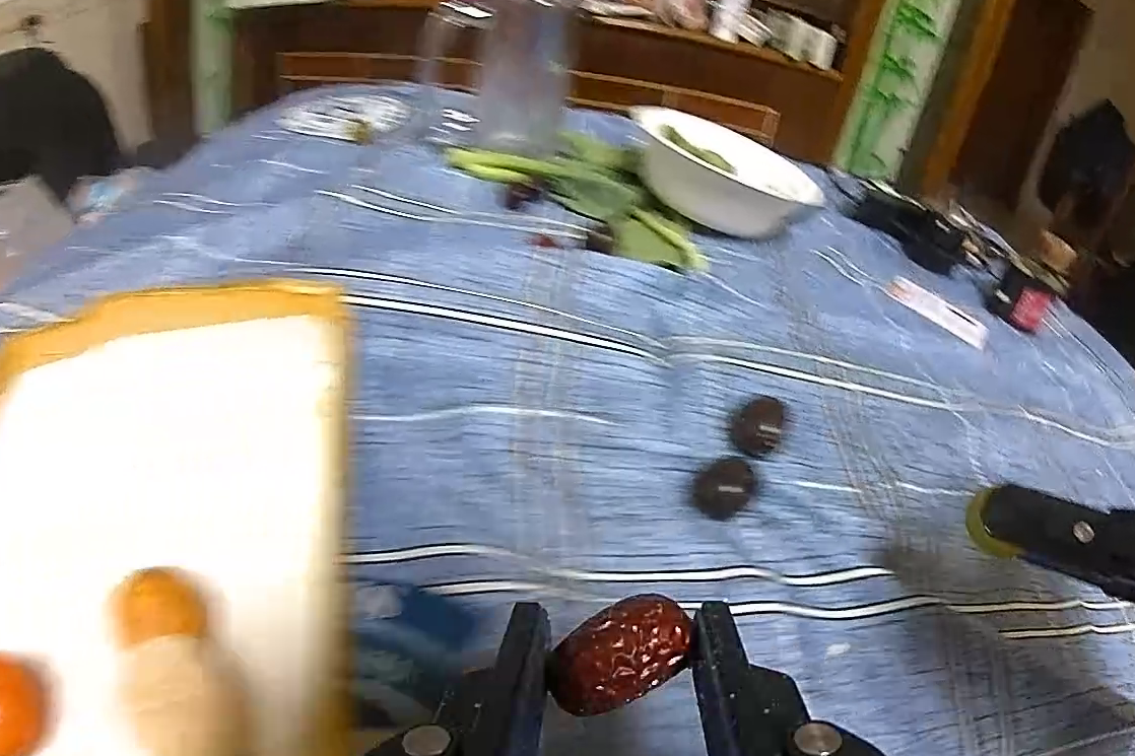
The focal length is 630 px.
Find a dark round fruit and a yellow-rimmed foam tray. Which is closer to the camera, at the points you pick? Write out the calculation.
Dark round fruit: at (728, 481), depth ≈ 23.3 cm
Yellow-rimmed foam tray: at (170, 426), depth ≈ 21.0 cm
Comparison: 21.0 < 23.3
Answer: yellow-rimmed foam tray
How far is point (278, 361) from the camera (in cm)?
23.7
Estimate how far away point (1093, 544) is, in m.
0.139
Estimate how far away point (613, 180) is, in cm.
43.7
